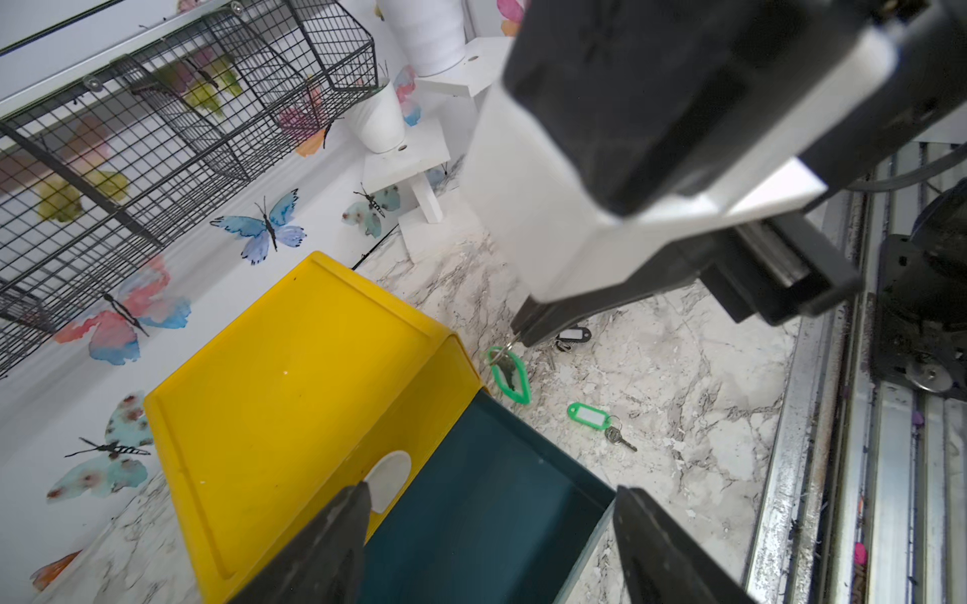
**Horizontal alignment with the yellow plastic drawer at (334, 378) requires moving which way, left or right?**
left

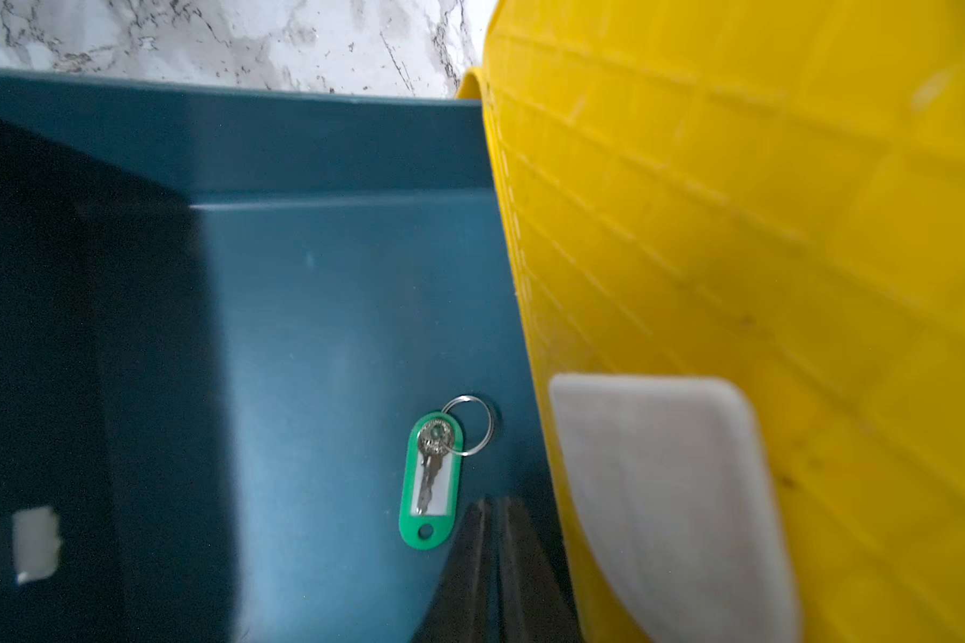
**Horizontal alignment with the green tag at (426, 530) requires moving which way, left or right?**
left

